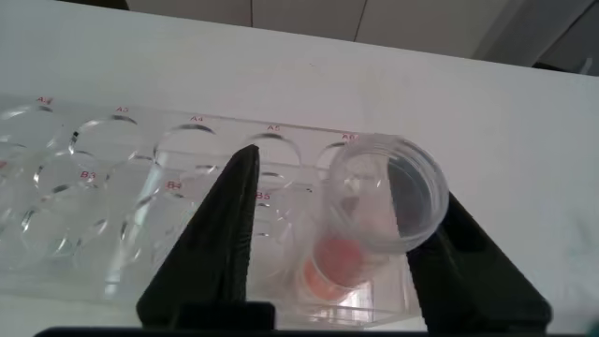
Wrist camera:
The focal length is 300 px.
Q1. Say the depth of the spot at [290, 97]. No need to be exact.
A1. I'd estimate 10 inches.

Q2. How much distance lies between the spot at [419, 57] and the spot at [378, 33], point to point? No need to be exact.
A2. About 34 inches.

Q3. From where this photo was taken, how far away is the spot at [378, 33]? No need to be exact.
A3. 41 inches or so.

Q4. Now find how far the spot at [369, 77] is from the spot at [290, 97]. No need to be exact.
A4. Around 3 inches.

Q5. For this image, determine the depth of the spot at [278, 149]. No need to be exact.
A5. Roughly 6 inches from the viewpoint.

Q6. If you stretched a string from the spot at [386, 58] straight to the spot at [128, 230], how long would it be? No need to be exact.
A6. I'd say 10 inches.

Q7. Ranking the spot at [128, 230] and the spot at [369, 77] by distance from the camera, which comes out farther?
A7. Probably the spot at [369, 77].

Q8. What's the depth of the spot at [419, 57] in this frame? No need to be exact.
A8. Around 11 inches.

